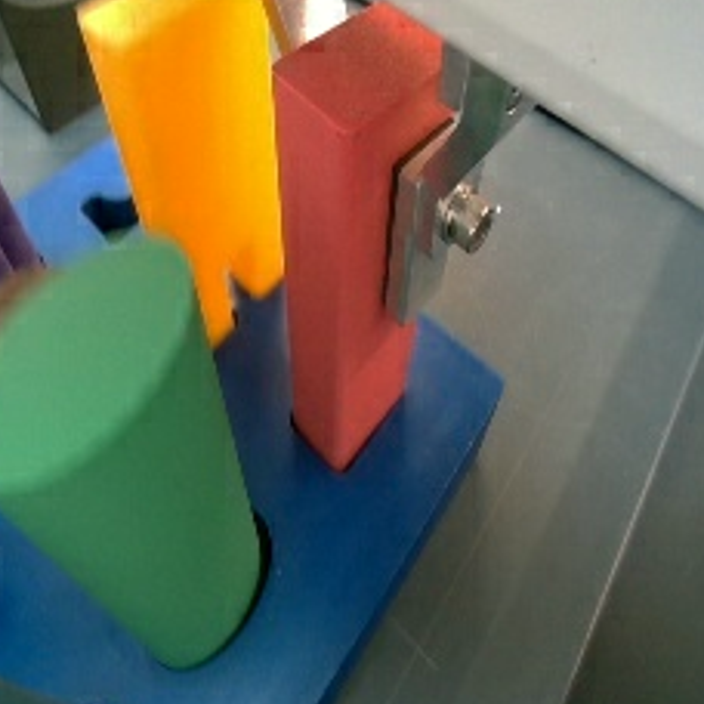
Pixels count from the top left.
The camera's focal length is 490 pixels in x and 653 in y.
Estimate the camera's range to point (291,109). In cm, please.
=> 10.9 cm.
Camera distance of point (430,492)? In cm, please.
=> 17.8 cm.
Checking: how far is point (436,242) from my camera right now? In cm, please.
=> 12.6 cm.
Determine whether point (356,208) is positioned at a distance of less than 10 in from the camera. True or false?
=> True.
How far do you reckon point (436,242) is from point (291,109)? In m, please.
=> 0.044 m.
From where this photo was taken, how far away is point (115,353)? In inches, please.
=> 3.2 in.
